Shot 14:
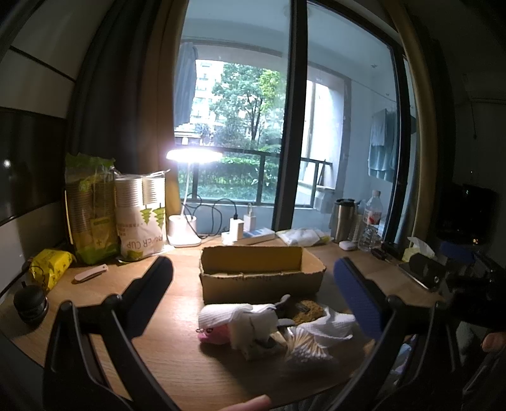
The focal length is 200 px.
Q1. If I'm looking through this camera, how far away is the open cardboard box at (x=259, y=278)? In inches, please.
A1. 13.3 inches.

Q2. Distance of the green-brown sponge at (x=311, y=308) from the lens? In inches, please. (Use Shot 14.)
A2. 12.0 inches.

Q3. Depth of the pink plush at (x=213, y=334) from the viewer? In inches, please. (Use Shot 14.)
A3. 9.1 inches.

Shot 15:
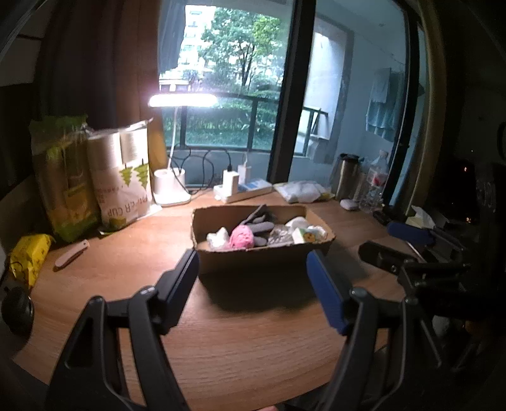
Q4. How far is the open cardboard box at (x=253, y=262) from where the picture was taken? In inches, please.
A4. 12.3 inches.

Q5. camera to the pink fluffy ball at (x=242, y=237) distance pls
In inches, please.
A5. 12.1 inches.

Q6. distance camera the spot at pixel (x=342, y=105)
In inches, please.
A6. 77.8 inches.

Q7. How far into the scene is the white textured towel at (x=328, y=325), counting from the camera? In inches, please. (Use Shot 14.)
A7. 10.0 inches.

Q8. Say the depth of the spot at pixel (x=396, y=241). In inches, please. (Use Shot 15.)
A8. 18.1 inches.

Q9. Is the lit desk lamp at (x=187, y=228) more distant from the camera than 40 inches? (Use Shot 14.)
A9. No.

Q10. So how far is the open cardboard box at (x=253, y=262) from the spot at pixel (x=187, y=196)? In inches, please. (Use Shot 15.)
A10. 12.1 inches.

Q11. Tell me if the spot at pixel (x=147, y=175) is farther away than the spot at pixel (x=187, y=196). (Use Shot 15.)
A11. No.

